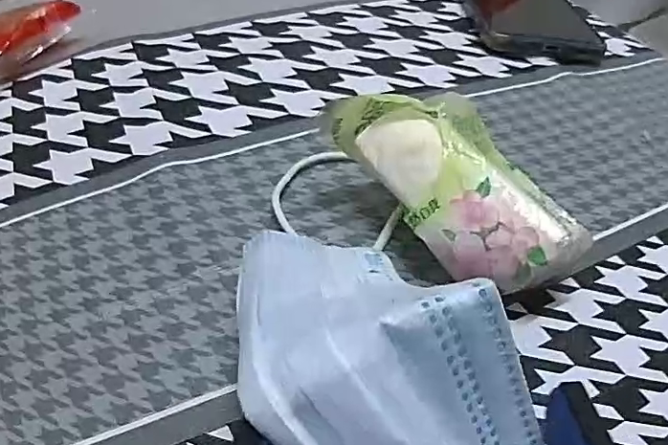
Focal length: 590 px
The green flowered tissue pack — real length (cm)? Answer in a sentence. From one end to the other, the green flowered tissue pack is roughly 8.3 cm.
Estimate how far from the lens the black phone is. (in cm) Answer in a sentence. The distance between the camera and the black phone comes out to 35.0 cm.
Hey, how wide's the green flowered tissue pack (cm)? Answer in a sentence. The width of the green flowered tissue pack is 3.9 cm.
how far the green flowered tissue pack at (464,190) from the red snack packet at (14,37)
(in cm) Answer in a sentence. The real-world distance between the green flowered tissue pack and the red snack packet is approximately 25.9 cm.
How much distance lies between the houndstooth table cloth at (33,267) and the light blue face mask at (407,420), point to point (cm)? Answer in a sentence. The estimated distance from the light blue face mask to the houndstooth table cloth is 15.3 cm.
